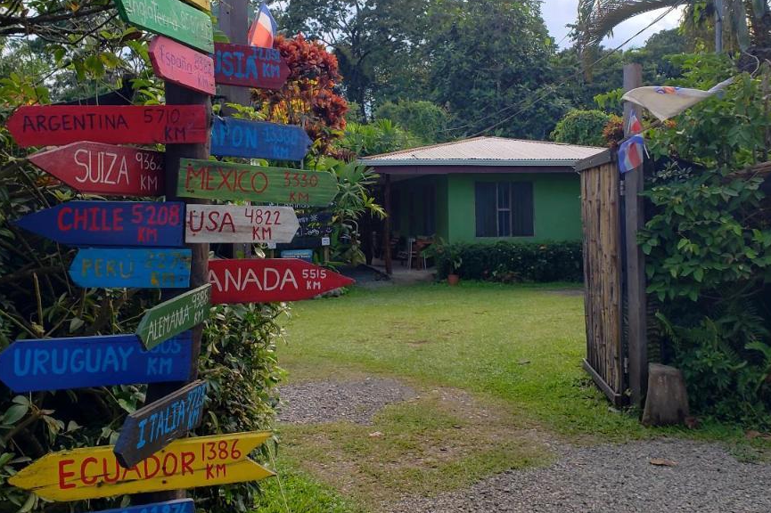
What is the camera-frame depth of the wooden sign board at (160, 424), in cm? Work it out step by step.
Opposite edges: (113, 451), (206, 393)
Physical size across the view ≈ 33.2 cm
Size in pixels = √((206 - 113)² + (451 - 393)²) = 110 px
Focal length ≈ 750 px
Depth = focal length · physical size / size in pixels = 750 · 33.2 / 110 = 226.4 cm
